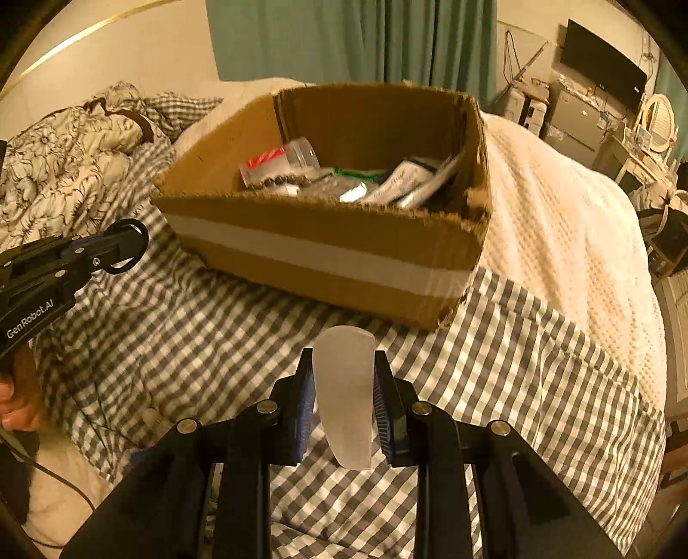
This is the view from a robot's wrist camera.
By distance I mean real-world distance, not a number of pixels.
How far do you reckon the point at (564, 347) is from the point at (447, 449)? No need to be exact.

251 mm

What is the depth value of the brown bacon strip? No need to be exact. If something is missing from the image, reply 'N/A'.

N/A

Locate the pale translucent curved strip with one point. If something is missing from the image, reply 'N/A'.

(344, 395)

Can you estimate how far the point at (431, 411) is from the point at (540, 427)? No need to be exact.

207 mm

